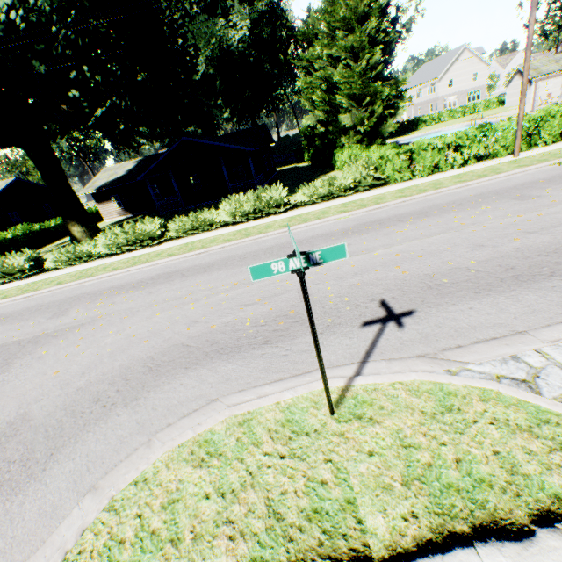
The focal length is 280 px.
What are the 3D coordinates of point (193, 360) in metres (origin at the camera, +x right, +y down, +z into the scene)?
(-1.72, 1.57, 5.55)

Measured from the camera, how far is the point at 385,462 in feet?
9.93

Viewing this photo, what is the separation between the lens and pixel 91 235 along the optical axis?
20000 millimetres

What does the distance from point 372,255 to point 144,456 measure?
684 cm

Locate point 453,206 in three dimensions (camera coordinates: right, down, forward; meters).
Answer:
(6.14, -2.64, 10.00)

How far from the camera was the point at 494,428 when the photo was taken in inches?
121

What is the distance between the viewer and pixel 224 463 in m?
3.44

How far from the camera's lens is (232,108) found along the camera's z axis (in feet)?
121

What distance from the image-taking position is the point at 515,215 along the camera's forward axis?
812 cm

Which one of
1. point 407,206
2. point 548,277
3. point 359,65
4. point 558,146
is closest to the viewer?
point 548,277

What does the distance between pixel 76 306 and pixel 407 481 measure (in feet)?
36.3

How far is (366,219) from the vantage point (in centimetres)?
1103

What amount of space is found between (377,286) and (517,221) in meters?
4.83

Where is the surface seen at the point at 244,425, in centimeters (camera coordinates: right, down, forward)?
(-50, 198, 385)

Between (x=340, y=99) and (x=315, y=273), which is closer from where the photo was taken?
(x=315, y=273)

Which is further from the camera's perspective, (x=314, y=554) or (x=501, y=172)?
(x=501, y=172)

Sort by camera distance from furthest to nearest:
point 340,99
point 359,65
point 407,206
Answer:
point 340,99 > point 359,65 > point 407,206

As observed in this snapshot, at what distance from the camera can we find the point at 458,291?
554 centimetres

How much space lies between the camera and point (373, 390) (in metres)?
3.87

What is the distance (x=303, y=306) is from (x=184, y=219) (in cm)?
1136

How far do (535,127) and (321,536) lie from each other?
2103cm

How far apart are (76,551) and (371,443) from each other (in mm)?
3351

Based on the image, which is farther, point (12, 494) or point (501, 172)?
point (501, 172)
